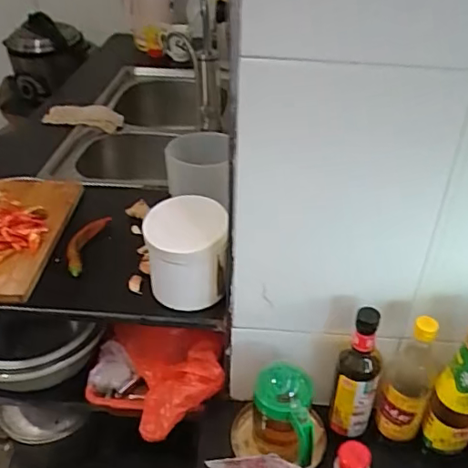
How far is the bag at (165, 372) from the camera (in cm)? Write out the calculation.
Endpoints: (85, 387), (222, 387)
Physical size ≈ 21.9 cm
Size in the image = 222 - 85 = 137 px
Focal length ≈ 530 px
Distance from the camera = focal length · physical size / size in the image = 530 · 21.9 / 137 = 84.7 cm
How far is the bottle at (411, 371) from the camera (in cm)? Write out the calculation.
Endpoints: (430, 316), (388, 439)
Physical size ≈ 18.2 cm
Size in the image = √((430 - 388)² + (439 - 316)²) = 130 px
Distance from the camera = focal length · physical size / size in the image = 530 · 18.2 / 130 = 74.2 cm
